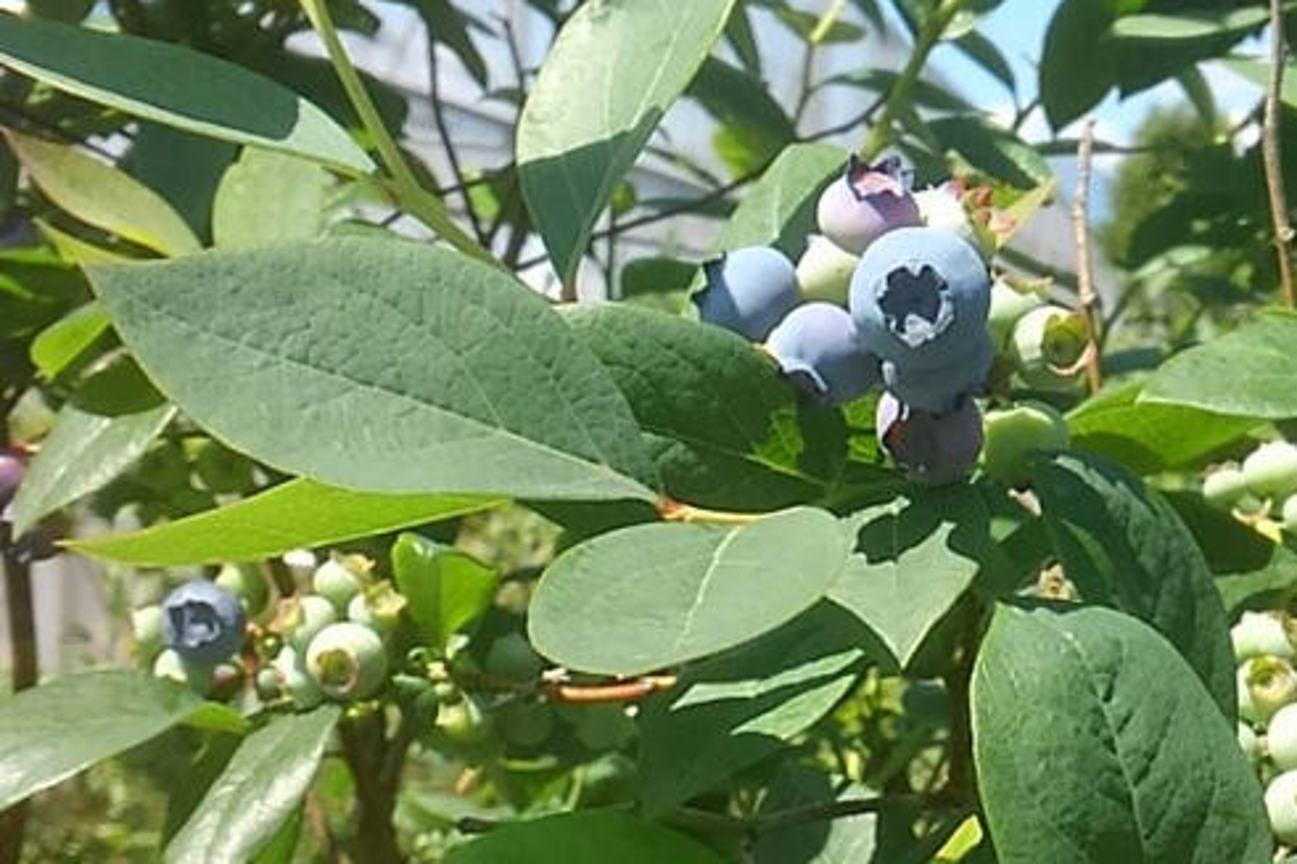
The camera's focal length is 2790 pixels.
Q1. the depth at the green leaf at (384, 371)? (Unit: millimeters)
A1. About 290 millimetres.

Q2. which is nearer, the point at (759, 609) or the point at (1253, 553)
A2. I'd say the point at (759, 609).

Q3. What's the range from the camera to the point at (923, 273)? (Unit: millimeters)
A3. Roughly 298 millimetres.

